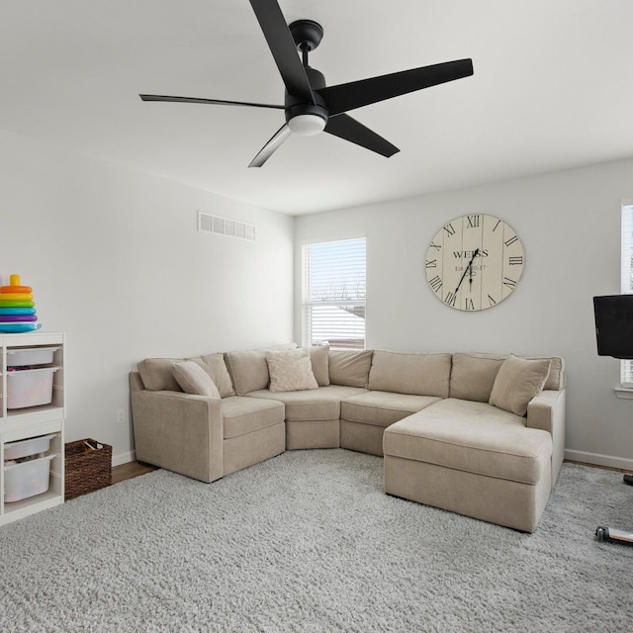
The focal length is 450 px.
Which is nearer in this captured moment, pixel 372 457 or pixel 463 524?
pixel 463 524

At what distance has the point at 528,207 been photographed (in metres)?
3.94

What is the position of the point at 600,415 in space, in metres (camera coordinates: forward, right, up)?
(3.60, 2.29, -0.80)

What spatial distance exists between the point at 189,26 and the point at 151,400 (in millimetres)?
2576

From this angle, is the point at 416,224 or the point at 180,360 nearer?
the point at 180,360

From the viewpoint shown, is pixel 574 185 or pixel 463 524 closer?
pixel 463 524

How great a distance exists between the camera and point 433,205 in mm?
4473

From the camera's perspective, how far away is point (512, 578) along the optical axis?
2.03m

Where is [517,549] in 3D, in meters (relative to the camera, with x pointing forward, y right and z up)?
(2.28, 1.03, -1.19)

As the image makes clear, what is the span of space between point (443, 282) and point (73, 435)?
11.4 feet

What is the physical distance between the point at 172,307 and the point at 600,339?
3.28 m

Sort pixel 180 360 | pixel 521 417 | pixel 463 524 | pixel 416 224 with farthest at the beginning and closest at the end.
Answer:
pixel 416 224 → pixel 180 360 → pixel 521 417 → pixel 463 524

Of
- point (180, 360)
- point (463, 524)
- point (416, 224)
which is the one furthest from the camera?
point (416, 224)

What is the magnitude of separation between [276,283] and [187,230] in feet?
4.49

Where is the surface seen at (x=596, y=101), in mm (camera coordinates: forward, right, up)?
(2561, 1605, 1232)

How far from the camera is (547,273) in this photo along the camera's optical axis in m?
3.84

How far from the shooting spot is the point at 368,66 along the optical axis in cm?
221

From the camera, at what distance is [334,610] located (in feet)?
5.95

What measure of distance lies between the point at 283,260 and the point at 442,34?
358cm

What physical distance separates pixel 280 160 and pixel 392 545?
9.13ft

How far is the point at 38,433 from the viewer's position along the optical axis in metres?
2.76

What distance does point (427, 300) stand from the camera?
178 inches

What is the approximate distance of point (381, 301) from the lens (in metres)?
4.83
